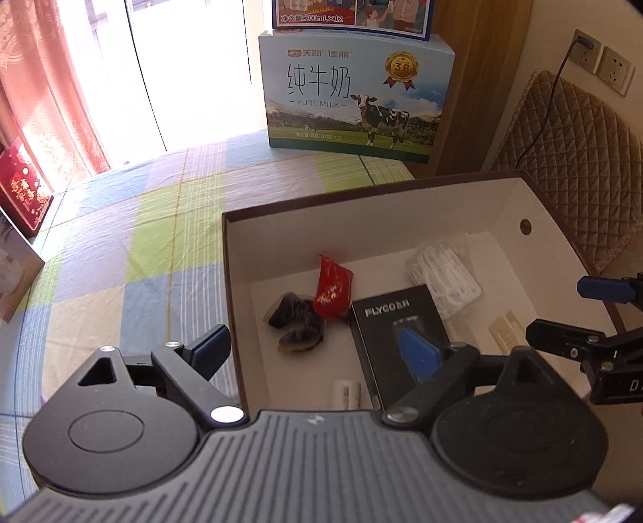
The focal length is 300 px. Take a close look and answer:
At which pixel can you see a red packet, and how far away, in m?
[333, 288], 0.296 m

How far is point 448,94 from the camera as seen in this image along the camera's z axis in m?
0.589

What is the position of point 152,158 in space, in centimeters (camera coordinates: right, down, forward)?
(-31.3, -18.8, 49.5)

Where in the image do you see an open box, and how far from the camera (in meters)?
(402, 209), 0.296 meters

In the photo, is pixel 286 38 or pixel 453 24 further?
pixel 453 24

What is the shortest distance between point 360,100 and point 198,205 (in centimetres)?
28.6

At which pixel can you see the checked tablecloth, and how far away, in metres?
(160, 225), 0.397 metres

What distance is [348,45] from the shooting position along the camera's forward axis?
1.085 ft

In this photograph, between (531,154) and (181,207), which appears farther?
(531,154)

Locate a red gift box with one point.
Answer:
(24, 193)

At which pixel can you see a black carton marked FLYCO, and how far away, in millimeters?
(385, 317), 268 millimeters

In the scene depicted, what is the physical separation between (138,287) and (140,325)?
55mm

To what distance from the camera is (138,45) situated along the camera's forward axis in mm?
971

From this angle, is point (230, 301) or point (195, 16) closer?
point (230, 301)

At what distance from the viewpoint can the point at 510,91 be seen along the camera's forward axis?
60.7 centimetres

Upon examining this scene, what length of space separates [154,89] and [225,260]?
58.59 inches

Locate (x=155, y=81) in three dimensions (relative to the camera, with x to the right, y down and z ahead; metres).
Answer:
(-0.802, -0.878, 1.157)

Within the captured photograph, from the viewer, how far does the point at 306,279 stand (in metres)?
0.342

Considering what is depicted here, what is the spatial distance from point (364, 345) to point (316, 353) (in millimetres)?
60

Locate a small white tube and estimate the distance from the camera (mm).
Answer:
[346,396], 243 mm

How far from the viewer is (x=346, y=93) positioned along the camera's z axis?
0.392 meters

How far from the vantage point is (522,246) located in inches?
12.63

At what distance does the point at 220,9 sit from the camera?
996mm
